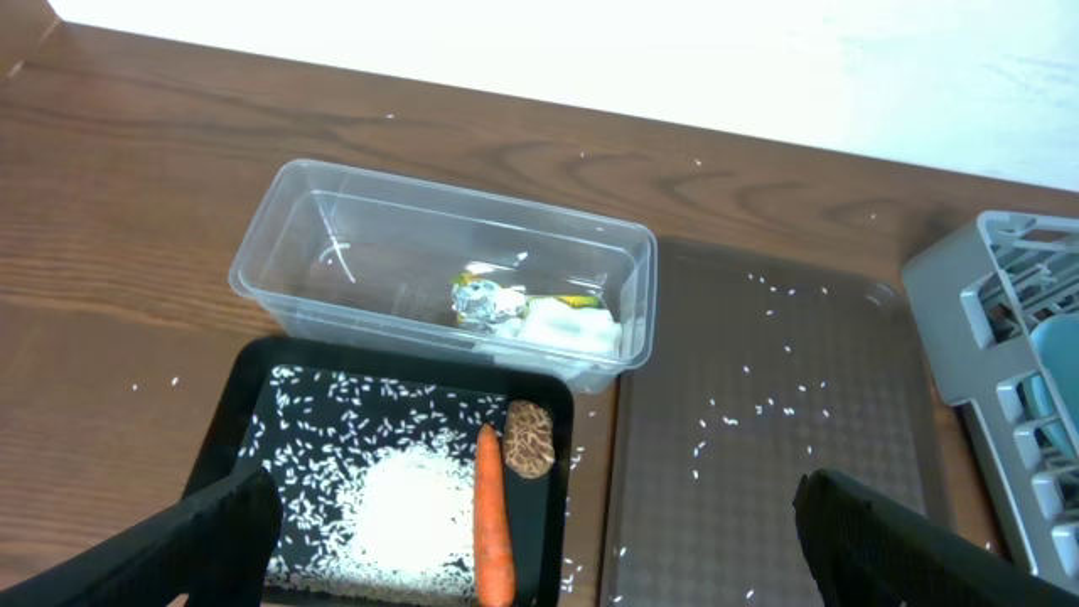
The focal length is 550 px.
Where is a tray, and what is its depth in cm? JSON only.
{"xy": [702, 548], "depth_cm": 44.1}
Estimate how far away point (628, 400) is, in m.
0.49
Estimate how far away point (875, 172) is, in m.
0.68
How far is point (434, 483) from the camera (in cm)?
43.8
